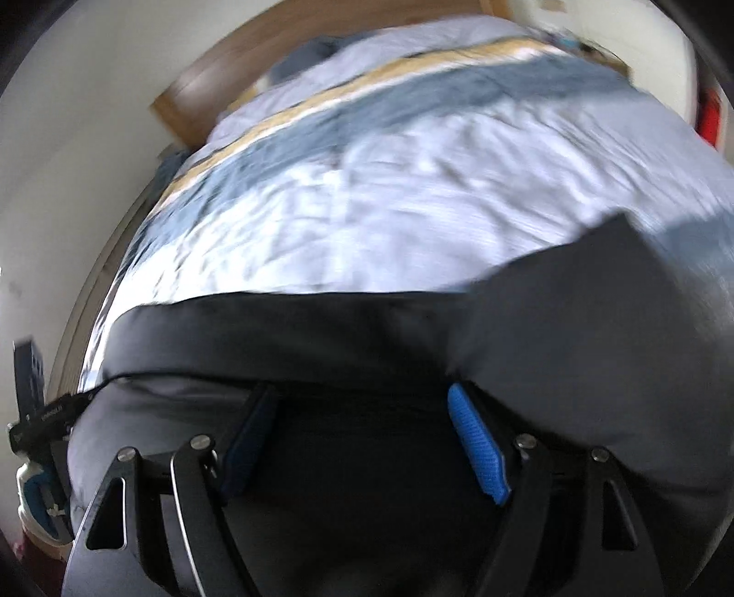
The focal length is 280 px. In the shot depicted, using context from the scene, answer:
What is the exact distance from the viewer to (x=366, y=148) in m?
0.38

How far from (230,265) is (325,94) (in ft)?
2.43

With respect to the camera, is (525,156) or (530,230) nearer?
(530,230)

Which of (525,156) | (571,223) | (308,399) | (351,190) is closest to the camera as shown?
(308,399)

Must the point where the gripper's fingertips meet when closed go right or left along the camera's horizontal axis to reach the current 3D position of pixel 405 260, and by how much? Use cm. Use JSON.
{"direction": "right", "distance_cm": 3.5}

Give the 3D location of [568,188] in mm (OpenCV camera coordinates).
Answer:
(192, -112, 194)

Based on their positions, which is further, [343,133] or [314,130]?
[314,130]

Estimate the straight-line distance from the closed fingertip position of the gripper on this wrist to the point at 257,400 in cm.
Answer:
5.3

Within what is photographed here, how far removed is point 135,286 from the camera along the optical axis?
0.57m

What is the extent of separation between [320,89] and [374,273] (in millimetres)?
922

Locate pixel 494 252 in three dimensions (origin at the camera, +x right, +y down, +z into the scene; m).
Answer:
(0.102, -0.044, 0.199)

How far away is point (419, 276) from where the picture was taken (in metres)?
0.22

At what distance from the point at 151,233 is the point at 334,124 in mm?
753

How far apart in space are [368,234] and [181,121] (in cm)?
161.4

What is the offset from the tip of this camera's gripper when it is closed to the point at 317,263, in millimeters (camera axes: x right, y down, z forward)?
(-48, -83, 156)

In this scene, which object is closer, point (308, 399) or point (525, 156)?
point (308, 399)

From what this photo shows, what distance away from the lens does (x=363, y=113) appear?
480 millimetres

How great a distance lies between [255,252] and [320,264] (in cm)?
12.5

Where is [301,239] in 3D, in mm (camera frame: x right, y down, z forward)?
(-72, -81, 319)

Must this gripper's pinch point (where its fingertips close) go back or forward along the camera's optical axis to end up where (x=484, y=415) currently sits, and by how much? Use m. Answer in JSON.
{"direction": "back", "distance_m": 0.044}

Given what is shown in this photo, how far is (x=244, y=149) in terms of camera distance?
2.312 ft

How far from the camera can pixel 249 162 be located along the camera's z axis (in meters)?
0.58

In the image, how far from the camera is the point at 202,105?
3.333ft

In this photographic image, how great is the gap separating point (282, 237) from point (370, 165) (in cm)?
15.2

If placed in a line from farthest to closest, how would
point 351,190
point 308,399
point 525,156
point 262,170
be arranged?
point 262,170 → point 351,190 → point 525,156 → point 308,399

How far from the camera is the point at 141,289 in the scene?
1.741 ft

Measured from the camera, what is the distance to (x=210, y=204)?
1.833 feet
